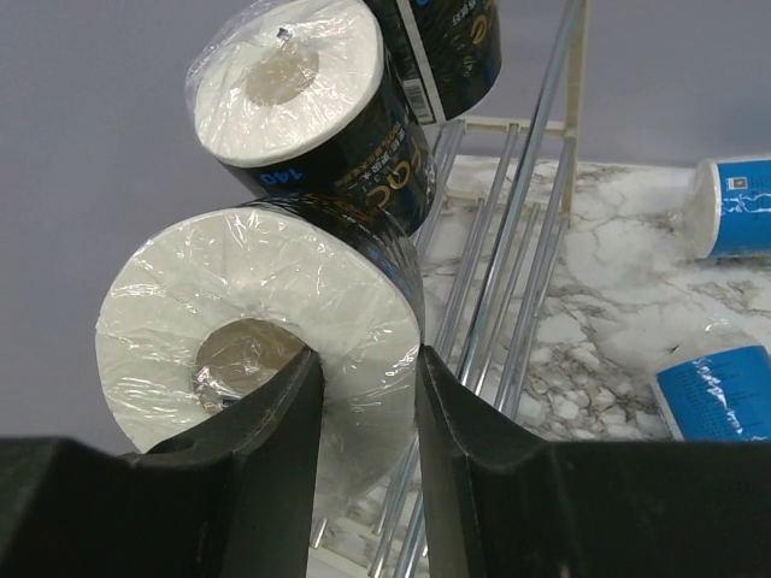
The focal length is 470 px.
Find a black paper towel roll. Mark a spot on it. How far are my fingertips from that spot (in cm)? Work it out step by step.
Where the fingertips would meet: at (368, 354), depth ≈ 14.9 cm
Black paper towel roll: at (328, 129), depth ≈ 19.9 cm
Ahead = object depth - fingertip depth = 19.9 - 14.9 = 5.0 cm
Right of the fingertips ≈ -1.9 cm
Down from the fingertips ≈ -8.9 cm
Straight-line distance = sqrt(ahead^2 + right^2 + down^2) = sqrt(5.0^2 + (-1.9)^2 + (-8.9)^2) = 10.4 cm
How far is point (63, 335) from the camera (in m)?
0.32
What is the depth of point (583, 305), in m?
0.59
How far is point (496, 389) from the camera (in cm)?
57.7
